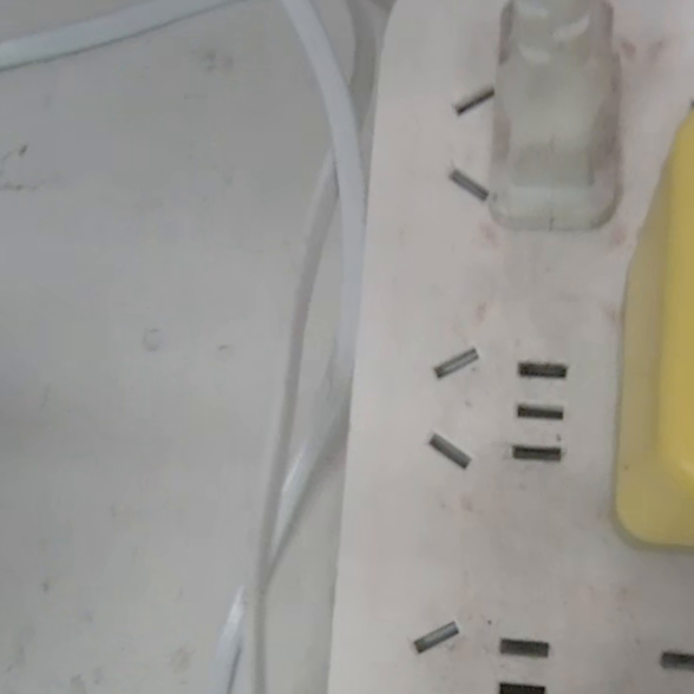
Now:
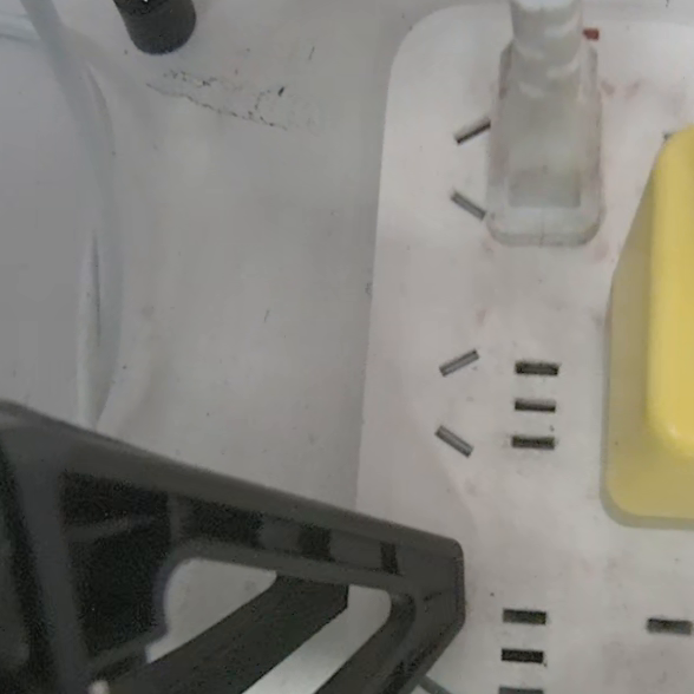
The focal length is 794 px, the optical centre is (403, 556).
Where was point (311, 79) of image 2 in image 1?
[54, 128]
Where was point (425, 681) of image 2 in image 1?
moved
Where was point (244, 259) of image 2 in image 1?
[17, 340]
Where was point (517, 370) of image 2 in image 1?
moved
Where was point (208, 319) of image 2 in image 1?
out of view
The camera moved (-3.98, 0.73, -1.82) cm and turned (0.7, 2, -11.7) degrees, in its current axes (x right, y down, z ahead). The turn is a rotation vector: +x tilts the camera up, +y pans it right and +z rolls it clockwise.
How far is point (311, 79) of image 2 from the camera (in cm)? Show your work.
Match in image 1: (54, 128)
Lens distortion: small, but non-square pixels can throw off triangulation
Depth by eye: about 18.6 cm
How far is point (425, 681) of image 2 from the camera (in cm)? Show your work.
Match in image 1: it moved, so can't triangulate
Depth by eye: about 14.9 cm
